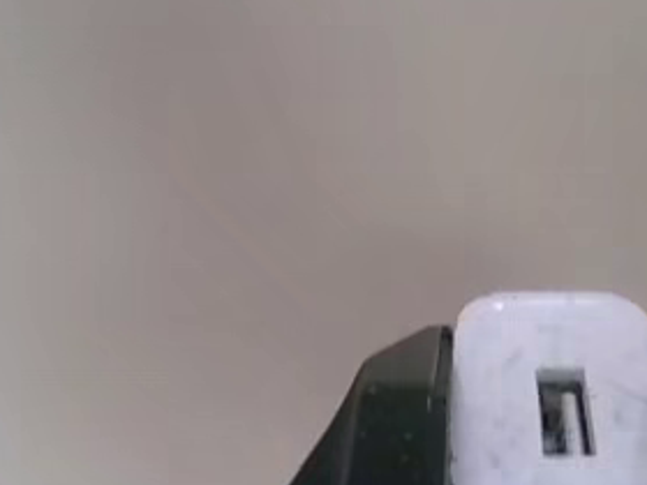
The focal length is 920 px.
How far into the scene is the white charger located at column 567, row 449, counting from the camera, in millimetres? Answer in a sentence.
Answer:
Seen from the camera, the white charger located at column 567, row 449 lies at a depth of 79mm.
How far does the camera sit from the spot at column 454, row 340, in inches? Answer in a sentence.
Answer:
The camera sees the spot at column 454, row 340 at a depth of 3.6in.
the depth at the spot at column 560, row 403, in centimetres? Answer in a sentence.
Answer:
The camera is separated from the spot at column 560, row 403 by 8.4cm.
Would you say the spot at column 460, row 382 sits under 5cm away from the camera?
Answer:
no
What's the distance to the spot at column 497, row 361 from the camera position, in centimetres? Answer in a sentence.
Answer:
The camera is separated from the spot at column 497, row 361 by 8.7cm.
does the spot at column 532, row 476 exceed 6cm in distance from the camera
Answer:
yes
